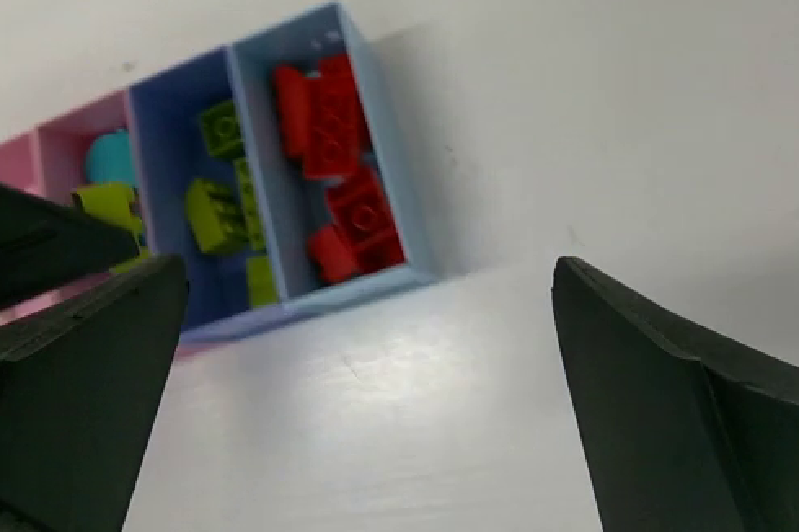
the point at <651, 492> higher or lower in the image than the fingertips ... lower
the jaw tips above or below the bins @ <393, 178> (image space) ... below
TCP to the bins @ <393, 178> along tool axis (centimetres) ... 16
